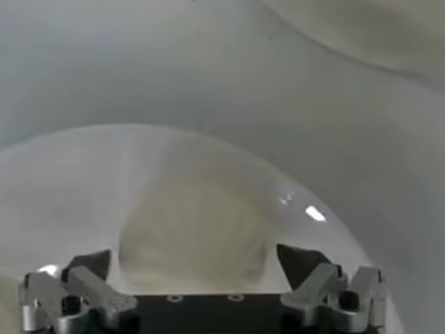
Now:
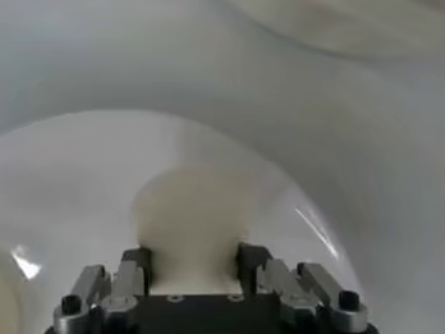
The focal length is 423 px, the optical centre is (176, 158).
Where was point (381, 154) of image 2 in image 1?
[431, 184]
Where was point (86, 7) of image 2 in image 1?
[108, 6]
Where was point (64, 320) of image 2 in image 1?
on the gripper
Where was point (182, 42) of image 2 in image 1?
[212, 50]
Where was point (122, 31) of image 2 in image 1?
[146, 35]
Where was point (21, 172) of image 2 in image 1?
[28, 188]
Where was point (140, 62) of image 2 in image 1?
[165, 70]
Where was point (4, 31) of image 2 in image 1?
[17, 30]
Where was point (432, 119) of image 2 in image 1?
out of view
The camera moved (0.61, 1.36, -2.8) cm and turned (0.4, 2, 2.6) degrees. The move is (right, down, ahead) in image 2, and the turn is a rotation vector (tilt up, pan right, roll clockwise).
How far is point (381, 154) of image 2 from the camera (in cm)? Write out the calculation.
Same point in image 1: (431, 184)
Lens distortion: small
Without the rotation = (431, 184) rotated by (-0.4, -2, -2.6) degrees = (412, 175)
Shift in x = 412 - 381 = 31 px
Pixels from centre = 412 - 176 = 236 px
Depth = (focal length · move right - pixels from centre · move ahead) / shift = (423 · 0.61 - 236 · (-2.8)) / 31 = (258.03 - (-660.8)) / 31 = 918.83 / 31 = 29.6 cm
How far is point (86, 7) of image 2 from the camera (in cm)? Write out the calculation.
Same point in image 1: (108, 6)
Lens distortion: small
Without the rotation = (108, 6) rotated by (-0.4, -2, -2.6) degrees = (86, 12)
Shift in y = 12 - 7 = 5 px, too small to triangulate
Depth by eye ≈ 28.1 cm
